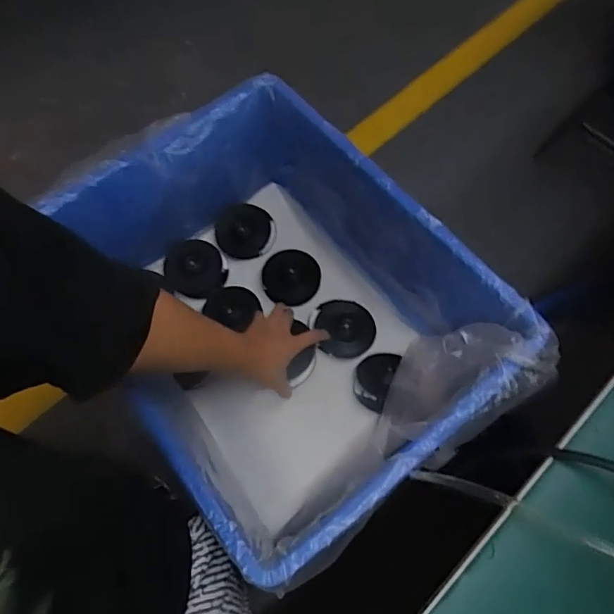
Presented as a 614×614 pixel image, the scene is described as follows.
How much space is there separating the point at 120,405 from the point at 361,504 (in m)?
0.261

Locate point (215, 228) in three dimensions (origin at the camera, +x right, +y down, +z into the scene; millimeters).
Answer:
(-157, -135, 853)

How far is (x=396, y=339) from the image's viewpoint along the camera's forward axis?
805 millimetres

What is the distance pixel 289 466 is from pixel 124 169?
18.15 inches

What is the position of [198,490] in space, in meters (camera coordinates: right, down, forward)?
(-0.108, 0.183, 0.494)

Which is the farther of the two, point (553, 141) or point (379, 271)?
point (553, 141)

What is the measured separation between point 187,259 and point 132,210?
0.119 m

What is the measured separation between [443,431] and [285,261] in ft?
1.344

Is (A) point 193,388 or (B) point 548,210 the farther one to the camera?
(B) point 548,210

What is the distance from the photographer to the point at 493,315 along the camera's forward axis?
599 millimetres

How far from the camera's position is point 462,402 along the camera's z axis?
1.710 ft

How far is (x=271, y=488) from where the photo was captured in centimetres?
65.5

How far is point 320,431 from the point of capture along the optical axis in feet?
2.332

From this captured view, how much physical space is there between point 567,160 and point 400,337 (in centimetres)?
88.6

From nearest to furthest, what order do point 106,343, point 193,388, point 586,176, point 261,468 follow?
point 106,343
point 261,468
point 193,388
point 586,176

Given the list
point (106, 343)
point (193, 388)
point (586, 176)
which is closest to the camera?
point (106, 343)

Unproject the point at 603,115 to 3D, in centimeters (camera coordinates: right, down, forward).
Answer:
(76.3, -49.3, 127.5)

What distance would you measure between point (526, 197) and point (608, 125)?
256mm

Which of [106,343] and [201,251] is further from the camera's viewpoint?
[201,251]

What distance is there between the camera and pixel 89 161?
637mm

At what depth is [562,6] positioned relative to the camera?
4.862 feet

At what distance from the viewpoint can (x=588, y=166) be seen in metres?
1.320

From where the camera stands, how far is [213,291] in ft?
2.652
